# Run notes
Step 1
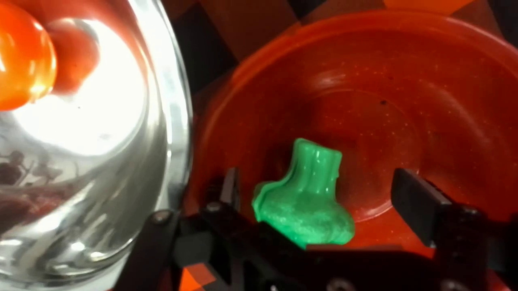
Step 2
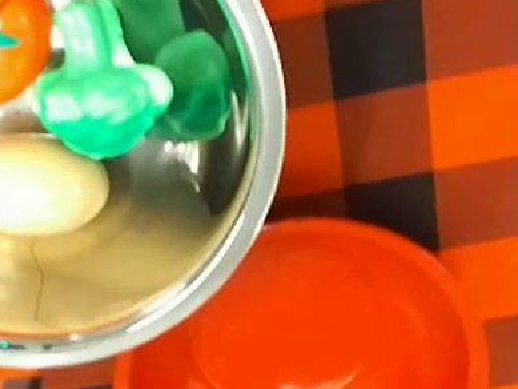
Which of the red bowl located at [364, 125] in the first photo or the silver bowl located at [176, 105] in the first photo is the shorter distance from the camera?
the silver bowl

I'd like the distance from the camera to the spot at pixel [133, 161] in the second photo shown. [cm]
Close to 43.5 cm.

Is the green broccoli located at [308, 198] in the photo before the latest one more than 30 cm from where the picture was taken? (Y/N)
N.

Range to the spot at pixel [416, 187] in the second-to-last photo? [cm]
About 14.0 cm from the camera.

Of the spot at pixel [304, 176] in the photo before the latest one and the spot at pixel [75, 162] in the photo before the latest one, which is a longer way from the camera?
That would be the spot at pixel [75, 162] in the photo before the latest one.

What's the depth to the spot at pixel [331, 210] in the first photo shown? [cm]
Roughly 15.0 cm.

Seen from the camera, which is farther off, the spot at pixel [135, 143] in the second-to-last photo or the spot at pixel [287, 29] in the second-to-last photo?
Farther: the spot at pixel [135, 143] in the second-to-last photo

